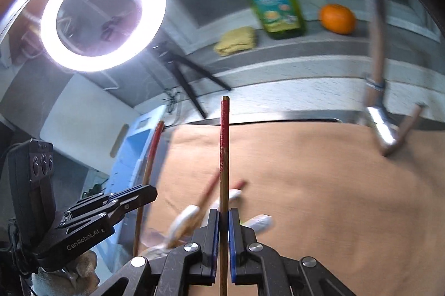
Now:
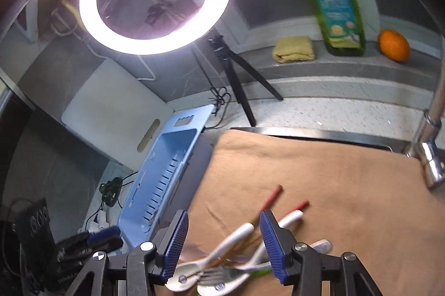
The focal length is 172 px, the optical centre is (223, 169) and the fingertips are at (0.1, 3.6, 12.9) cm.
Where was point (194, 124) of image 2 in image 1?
[149, 125]
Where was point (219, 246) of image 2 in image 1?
[171, 228]
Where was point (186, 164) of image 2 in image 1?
[144, 161]
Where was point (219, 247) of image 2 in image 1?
[171, 229]
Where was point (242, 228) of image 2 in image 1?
[187, 209]
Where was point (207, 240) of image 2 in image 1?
[165, 225]
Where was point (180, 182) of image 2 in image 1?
[141, 177]
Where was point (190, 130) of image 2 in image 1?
[146, 131]
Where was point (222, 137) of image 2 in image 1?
[175, 133]
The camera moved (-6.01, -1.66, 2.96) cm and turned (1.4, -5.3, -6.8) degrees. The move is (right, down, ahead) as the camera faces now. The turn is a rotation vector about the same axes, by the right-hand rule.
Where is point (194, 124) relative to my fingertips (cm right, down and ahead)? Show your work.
In image 1: (149, 125)
Lens distortion: too large to triangulate
Estimated depth ≈ 34.1 cm
Right of the camera ≈ -6.0 cm
Down from the camera ≈ -9.2 cm
Offset = (right, down, depth) − fingertips = (-6.0, -9.2, 34.1) − (0.1, 3.6, 12.9) = (-6.1, -12.8, 21.2) cm
Would closing now pinch that exact spot? no
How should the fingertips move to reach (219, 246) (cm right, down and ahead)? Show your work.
In image 1: (171, 228)
Lens distortion: too large to triangulate
Estimated depth ≈ 21.5 cm
Right of the camera ≈ -0.5 cm
Down from the camera ≈ 10.5 cm
Offset = (right, down, depth) − fingertips = (-0.5, 10.5, 21.5) − (0.1, 3.6, 12.9) = (-0.6, 6.9, 8.6) cm
Would closing now pinch that exact spot? no
